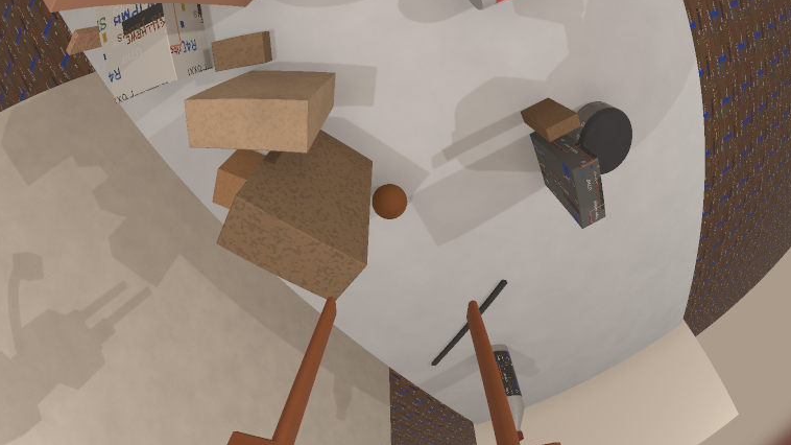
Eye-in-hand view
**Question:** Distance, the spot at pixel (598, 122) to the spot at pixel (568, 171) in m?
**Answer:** 0.09

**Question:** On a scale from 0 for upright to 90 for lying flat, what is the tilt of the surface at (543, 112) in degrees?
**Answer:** 0

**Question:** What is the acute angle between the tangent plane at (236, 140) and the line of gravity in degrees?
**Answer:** 90

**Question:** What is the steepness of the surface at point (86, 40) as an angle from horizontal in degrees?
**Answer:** 90

